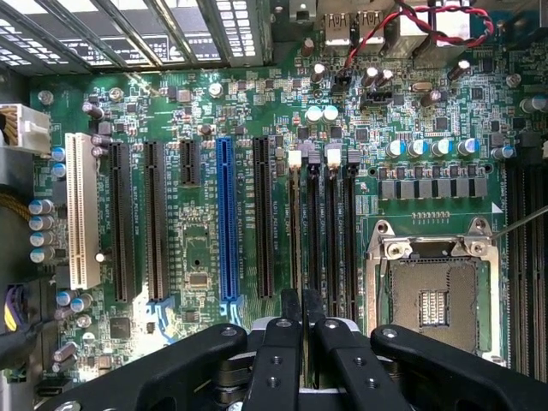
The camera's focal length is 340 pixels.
How far does the camera sit from the ram seen at (297,232) in m? Digits only.
0.194

How far from the camera would you say the motherboard seen at (198,248) is in m? Digits only.
0.198

I'm wondering how far the ram seen at (297,232) is from the motherboard seen at (198,248). Give it in m. Digits only.
0.059

Which is nearer in depth, point (257,36) or point (259,252)?
point (257,36)

From where this photo was taken, how far away is point (211,84) in m? Digits only.
0.196

